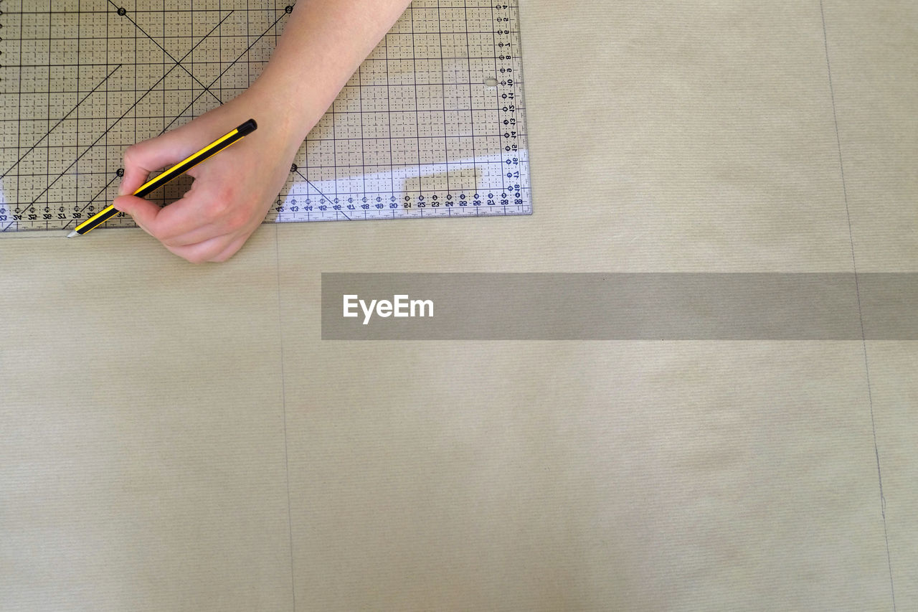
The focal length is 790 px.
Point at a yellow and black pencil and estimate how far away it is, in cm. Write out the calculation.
Pixel: (170, 174)
Endpoints: (69, 237), (256, 123)
Apparent size = sqrt((256 - 69)**2 + (237 - 123)**2) = 219 px
Real size ~ 15.0 cm
Depth = focal length * real size / apparent size = 790 * 15.0 / 219 = 54.1 cm
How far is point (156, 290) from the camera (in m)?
0.598
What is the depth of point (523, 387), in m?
0.604
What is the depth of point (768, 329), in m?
0.626
